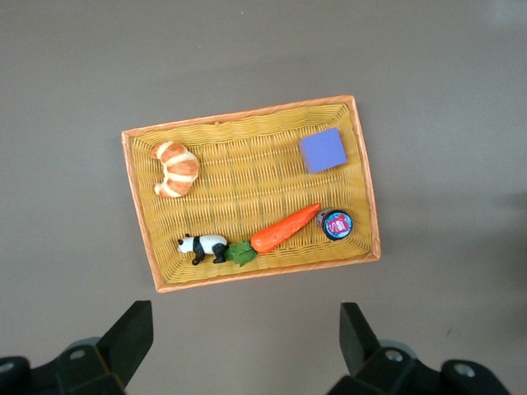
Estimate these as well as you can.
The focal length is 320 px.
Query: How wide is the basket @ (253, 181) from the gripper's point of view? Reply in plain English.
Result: Probably around 11.0 in.
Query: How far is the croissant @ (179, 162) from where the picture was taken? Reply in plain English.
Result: The depth is 21.4 in.
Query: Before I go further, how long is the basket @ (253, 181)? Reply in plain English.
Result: It measures roughly 15.6 in.
